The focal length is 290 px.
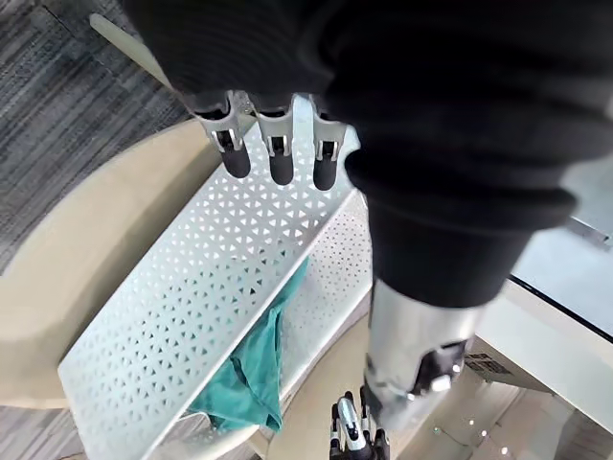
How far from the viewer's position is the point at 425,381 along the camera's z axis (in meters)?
0.101

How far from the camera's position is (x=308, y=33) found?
5.0 cm

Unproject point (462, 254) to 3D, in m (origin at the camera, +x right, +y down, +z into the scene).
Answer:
(0.033, 0.004, 0.064)

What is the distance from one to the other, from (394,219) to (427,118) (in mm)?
24

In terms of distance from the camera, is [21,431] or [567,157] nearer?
[567,157]

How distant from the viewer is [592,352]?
1.384ft

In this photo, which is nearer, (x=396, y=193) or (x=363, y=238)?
(x=396, y=193)

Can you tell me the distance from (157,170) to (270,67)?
20.6 cm

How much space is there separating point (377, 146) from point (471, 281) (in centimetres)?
4.0

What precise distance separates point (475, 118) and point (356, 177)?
26 mm

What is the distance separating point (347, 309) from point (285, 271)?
0.281 metres

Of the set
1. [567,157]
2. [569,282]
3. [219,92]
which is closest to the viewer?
[567,157]

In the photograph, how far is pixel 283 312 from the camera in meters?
0.455

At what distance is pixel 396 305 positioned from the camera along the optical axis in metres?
0.087

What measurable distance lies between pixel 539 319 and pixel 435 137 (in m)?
0.554

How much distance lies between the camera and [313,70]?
2.23 inches

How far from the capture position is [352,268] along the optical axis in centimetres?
46.1

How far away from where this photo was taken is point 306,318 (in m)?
0.459

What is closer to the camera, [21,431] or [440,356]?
[440,356]

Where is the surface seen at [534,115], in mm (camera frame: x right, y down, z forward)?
(36, -20, 48)

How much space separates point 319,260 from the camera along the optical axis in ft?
1.532

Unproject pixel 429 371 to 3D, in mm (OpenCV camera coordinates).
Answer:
(39, 45, 98)

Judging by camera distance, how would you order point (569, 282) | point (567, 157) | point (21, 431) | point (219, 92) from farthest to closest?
point (21, 431) > point (569, 282) > point (219, 92) > point (567, 157)
